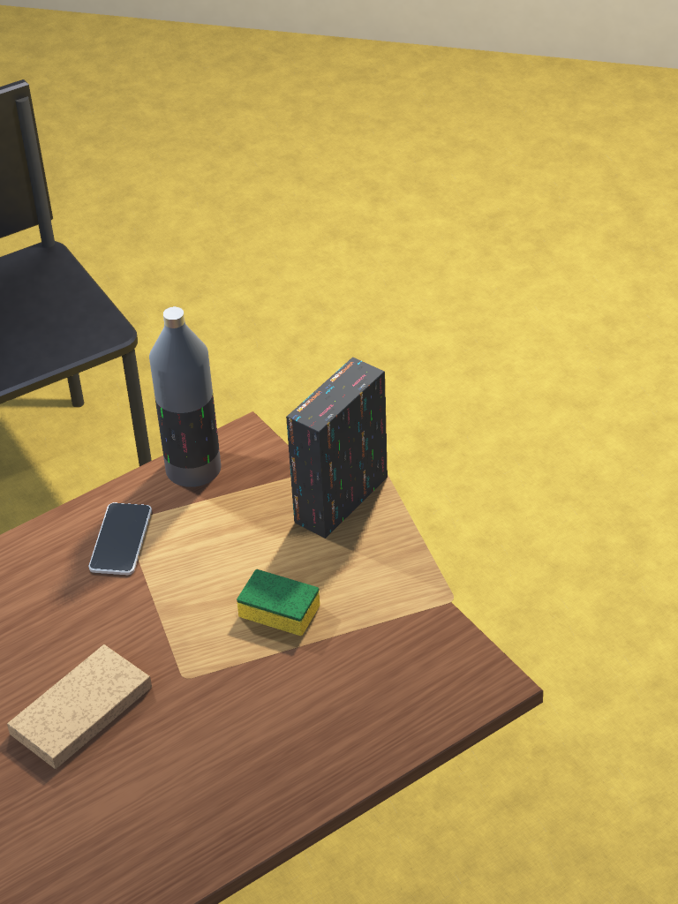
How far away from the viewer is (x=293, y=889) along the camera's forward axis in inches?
121.26

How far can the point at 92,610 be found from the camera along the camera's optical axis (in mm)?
2535

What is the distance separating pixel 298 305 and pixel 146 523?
171.8 centimetres

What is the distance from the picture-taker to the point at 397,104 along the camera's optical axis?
494.5 cm

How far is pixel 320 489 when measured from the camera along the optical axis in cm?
255.4

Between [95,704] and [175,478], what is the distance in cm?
46.0

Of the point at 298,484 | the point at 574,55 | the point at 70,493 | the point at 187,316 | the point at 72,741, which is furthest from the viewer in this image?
the point at 574,55

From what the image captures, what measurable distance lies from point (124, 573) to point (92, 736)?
300mm

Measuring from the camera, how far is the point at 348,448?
101.06 inches

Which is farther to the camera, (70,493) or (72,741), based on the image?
(70,493)

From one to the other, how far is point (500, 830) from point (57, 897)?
1.172 metres

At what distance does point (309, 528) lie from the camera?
263.3 cm

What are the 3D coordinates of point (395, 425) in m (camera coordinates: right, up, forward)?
(0.128, 0.061, 3.960)

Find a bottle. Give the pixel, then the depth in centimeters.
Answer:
(184,403), 259.8 centimeters

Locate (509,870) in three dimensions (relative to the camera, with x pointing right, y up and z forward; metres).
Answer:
(0.304, -0.744, 3.092)

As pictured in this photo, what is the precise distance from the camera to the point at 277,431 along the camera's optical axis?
3.959 m

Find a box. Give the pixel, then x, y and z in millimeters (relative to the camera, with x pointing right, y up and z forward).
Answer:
(79, 706), at (-354, -348, 2375)

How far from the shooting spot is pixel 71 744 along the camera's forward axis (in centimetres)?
233.3

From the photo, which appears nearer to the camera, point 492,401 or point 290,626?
point 290,626
